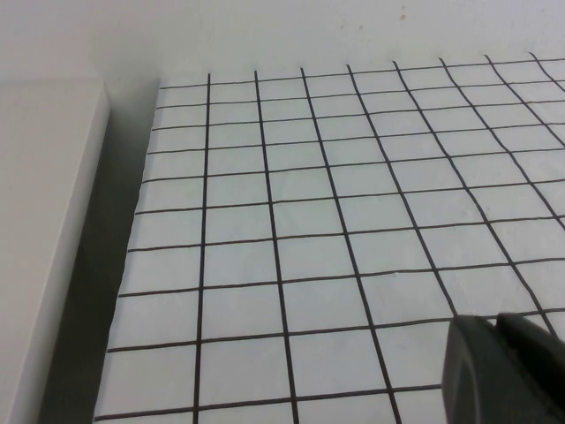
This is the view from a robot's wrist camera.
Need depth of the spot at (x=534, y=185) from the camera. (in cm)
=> Roughly 41.6 centimetres.
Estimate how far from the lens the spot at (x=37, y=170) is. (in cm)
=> Roughly 45.6 centimetres.
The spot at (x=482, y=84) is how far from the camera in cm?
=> Roughly 54.9 centimetres.
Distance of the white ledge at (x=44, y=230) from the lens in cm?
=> Roughly 39.4 centimetres.
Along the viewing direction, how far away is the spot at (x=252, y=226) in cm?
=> Roughly 39.0 centimetres.
